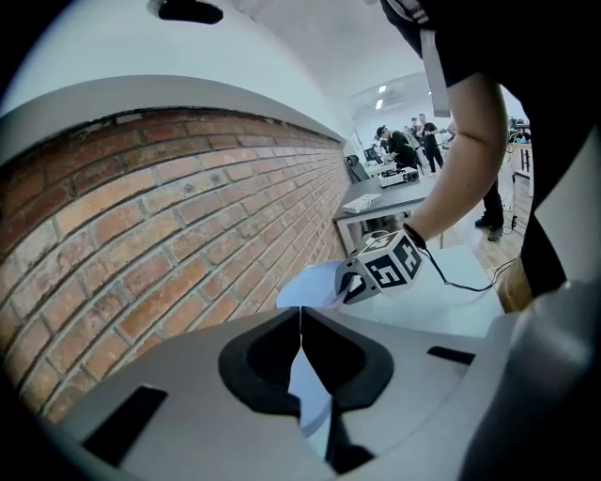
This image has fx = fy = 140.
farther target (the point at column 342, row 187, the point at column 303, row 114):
the point at column 342, row 187
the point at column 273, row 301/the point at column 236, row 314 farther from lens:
the point at column 273, row 301
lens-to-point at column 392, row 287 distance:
189 mm
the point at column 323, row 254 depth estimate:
867 mm
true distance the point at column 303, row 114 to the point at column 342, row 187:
1070 mm
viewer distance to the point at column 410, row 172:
1020 mm
